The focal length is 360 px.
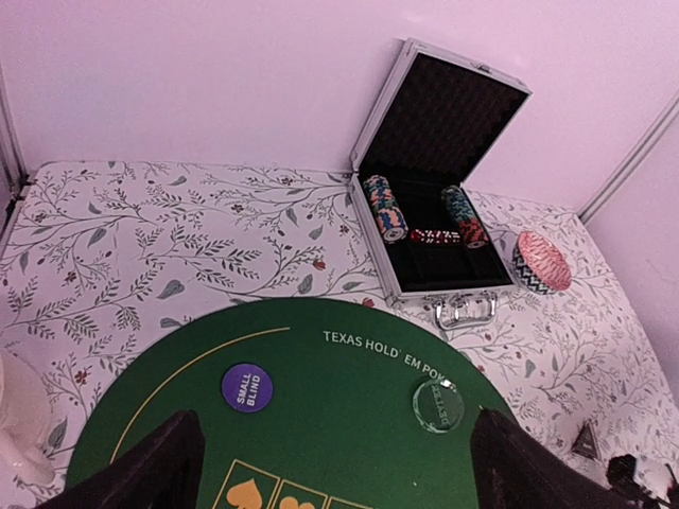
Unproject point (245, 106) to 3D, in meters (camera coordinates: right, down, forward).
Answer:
(-0.115, -0.181, 0.424)

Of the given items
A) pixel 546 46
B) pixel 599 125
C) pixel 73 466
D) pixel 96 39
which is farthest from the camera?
pixel 599 125

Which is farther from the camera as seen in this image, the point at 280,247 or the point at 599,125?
the point at 599,125

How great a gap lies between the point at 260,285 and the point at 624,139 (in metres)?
0.815

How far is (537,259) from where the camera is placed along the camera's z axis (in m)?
0.555

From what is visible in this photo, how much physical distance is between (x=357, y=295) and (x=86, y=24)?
445mm

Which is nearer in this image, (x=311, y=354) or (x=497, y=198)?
(x=311, y=354)

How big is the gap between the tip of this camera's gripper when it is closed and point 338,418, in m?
0.249

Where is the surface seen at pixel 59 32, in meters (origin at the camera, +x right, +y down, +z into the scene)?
(-0.306, -0.241, 0.268)

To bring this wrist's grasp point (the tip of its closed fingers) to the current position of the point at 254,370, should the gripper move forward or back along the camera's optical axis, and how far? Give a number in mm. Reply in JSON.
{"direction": "forward", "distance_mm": 228}

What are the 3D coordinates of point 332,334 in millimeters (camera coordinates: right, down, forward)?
(-4, 89, 374)

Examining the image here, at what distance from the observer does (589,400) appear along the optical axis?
42.3 centimetres

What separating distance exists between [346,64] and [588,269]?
633 mm

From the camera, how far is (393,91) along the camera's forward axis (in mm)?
404

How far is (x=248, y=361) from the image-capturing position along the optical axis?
12.90 inches

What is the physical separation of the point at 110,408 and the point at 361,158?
42.8 cm

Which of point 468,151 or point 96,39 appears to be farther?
point 468,151

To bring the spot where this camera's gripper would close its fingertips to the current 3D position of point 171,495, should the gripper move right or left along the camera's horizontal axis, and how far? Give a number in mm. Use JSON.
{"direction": "left", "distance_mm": 45}

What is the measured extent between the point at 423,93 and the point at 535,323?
37.0 cm

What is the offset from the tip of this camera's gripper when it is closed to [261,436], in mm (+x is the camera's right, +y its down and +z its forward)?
(-67, 113, 193)

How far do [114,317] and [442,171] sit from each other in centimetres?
49.4

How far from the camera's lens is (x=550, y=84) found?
0.472m

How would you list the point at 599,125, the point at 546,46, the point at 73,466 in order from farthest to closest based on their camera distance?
the point at 599,125, the point at 546,46, the point at 73,466

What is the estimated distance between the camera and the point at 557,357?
1.499 ft

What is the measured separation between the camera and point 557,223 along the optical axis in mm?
710

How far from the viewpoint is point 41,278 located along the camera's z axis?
0.299 m

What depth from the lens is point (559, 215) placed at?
2.421 ft
